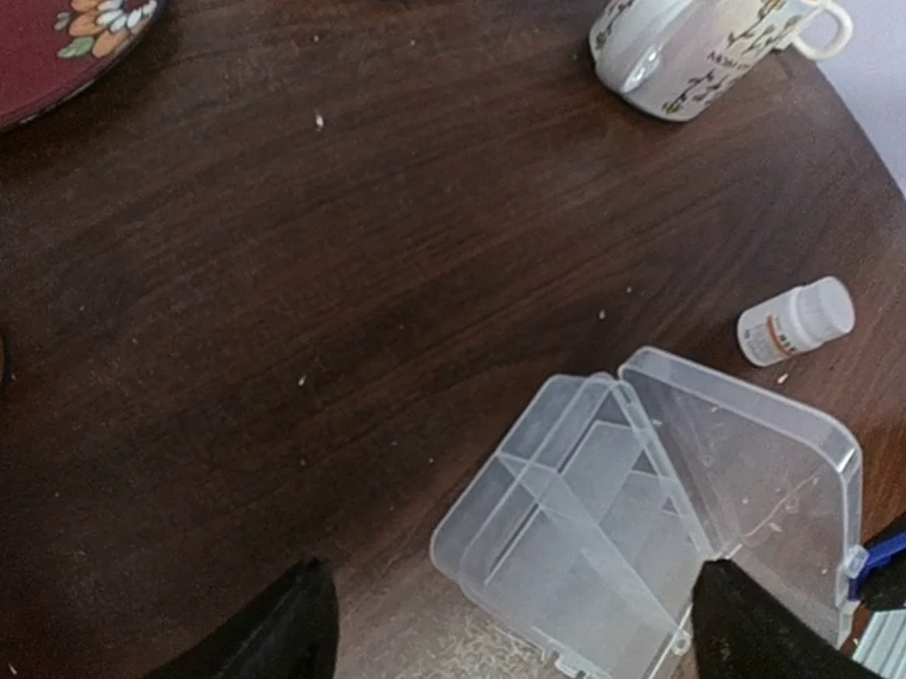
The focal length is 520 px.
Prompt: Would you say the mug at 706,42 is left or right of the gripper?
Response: right

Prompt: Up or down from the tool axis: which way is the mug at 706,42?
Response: up

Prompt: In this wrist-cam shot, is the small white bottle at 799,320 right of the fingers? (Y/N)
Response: Y

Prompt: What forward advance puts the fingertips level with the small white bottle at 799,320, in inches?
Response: 6 in

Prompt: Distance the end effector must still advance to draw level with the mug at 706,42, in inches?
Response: 8 in

